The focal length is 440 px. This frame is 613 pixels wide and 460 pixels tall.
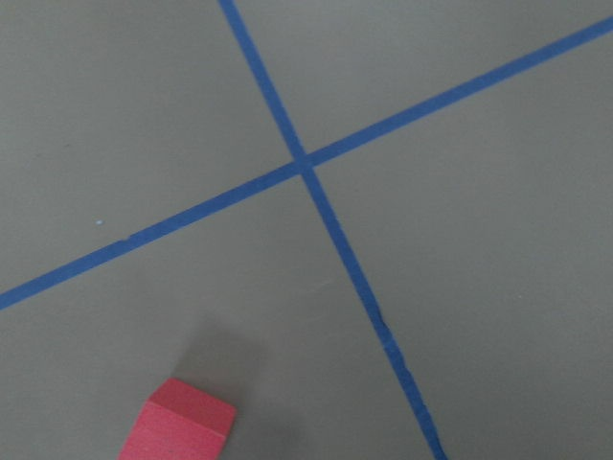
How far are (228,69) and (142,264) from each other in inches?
5.90

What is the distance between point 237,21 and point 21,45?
15.3cm

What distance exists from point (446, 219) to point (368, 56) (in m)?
0.130

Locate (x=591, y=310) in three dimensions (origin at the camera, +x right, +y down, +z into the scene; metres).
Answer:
(0.203, 0.056, 0.315)

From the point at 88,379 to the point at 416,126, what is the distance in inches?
11.31

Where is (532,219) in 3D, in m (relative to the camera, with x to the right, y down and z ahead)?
(0.161, -0.009, 0.317)

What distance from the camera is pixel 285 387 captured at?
12.03 inches

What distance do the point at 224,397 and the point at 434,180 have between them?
21.0 centimetres

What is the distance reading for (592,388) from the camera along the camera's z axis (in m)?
0.312

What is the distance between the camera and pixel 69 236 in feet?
1.006

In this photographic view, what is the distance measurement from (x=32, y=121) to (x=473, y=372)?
35.5 cm

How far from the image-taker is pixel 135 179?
1.016 feet

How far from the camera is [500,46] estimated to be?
322 mm

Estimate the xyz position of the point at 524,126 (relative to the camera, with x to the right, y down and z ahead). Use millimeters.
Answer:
(157, -76, 320)

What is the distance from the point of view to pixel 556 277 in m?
0.315

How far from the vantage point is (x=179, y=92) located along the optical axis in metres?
0.314

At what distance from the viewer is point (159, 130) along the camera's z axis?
312mm

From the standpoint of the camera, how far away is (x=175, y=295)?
1.006 ft
